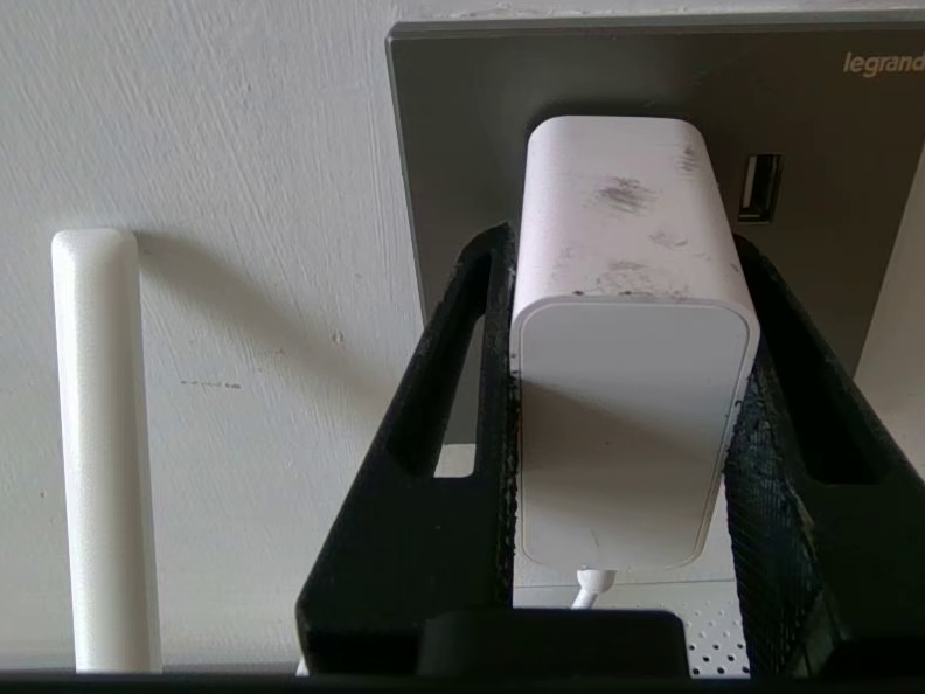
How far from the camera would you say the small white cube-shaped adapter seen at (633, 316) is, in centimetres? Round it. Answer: That's 9cm.
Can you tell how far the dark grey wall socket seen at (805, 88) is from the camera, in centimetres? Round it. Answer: It's about 12cm away.
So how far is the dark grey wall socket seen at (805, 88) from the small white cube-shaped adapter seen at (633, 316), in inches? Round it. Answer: Somewhere around 2in.
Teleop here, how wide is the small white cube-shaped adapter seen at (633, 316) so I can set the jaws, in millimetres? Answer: Best guess: 30mm.
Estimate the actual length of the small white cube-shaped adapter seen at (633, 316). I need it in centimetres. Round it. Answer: It's 7cm long.
